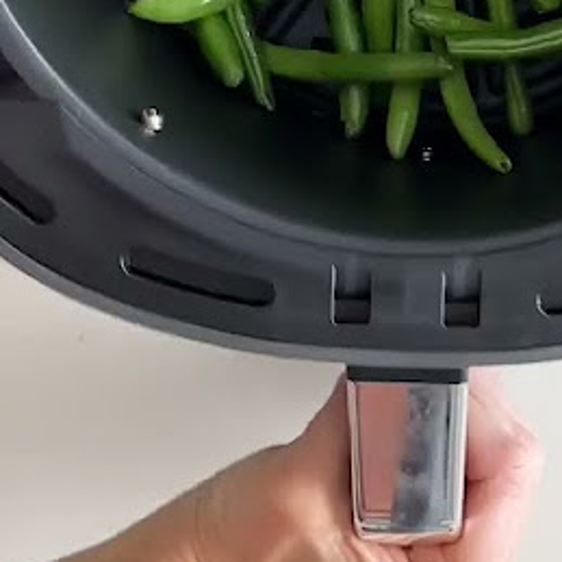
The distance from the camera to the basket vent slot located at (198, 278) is 54 centimeters.
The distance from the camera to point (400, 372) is 53 centimeters.
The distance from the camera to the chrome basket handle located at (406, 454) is 55 centimeters.
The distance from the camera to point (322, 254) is 54 centimeters.
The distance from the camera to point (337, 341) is 53 centimeters.
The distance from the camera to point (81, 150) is 53 centimeters.
